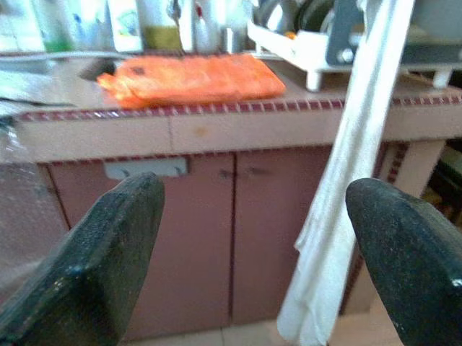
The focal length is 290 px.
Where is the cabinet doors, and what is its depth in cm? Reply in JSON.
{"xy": [216, 238], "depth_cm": 66.5}
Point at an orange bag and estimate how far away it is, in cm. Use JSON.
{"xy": [190, 78], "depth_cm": 43.7}
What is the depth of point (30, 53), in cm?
78.4
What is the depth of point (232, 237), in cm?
67.5
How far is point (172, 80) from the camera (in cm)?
43.1
